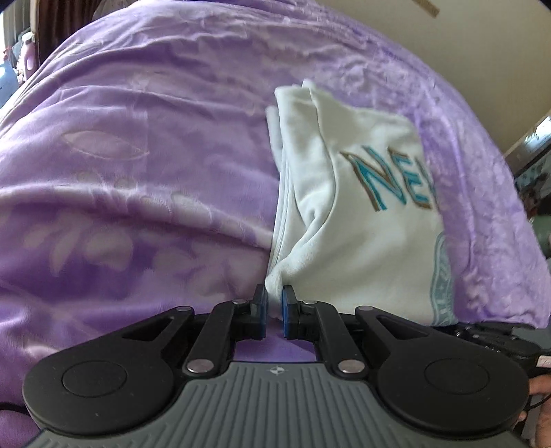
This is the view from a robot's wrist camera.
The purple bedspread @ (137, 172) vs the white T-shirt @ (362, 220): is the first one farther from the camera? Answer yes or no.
No.
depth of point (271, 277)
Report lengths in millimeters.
153 mm.
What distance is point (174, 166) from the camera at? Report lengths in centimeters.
Roughly 17.5 cm from the viewpoint.
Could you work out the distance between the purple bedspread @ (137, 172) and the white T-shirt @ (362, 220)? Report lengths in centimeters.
roughly 17.7 cm
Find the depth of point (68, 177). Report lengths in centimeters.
I'd say 11.3 cm.
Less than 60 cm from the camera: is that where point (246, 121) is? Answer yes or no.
Yes.
